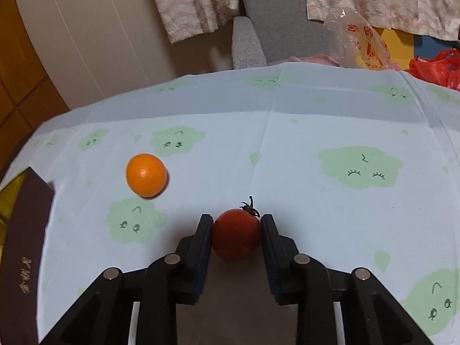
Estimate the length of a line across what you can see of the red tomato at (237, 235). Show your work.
Real span ≈ 2.8 cm
Edges: (227, 210), (246, 256)
Span in pixels = √((246 - 227)² + (256 - 210)²) = 50 px
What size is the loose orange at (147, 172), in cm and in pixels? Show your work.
Real span ≈ 3.6 cm
Edges: (147, 153), (147, 198)
Span in pixels = 198 - 153 = 45 px
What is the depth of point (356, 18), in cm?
27.1
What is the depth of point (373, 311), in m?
0.04
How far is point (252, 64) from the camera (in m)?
0.35
